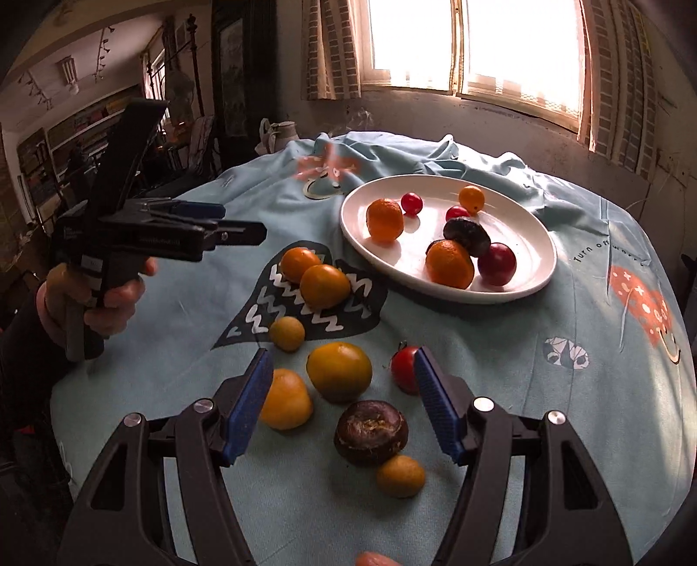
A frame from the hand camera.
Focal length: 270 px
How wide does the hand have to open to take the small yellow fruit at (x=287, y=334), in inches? That'd be about 1.1in.
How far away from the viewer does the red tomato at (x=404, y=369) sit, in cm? Roughly 16.1cm from the viewpoint.
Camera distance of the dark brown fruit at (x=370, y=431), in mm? 128mm.
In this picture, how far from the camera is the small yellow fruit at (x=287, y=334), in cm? Looks like 19.2cm.
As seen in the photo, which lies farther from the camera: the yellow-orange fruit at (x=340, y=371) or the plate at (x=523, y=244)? I'd go with the plate.
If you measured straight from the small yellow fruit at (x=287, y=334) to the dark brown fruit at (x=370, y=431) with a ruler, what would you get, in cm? Around 9.5cm, point to point.
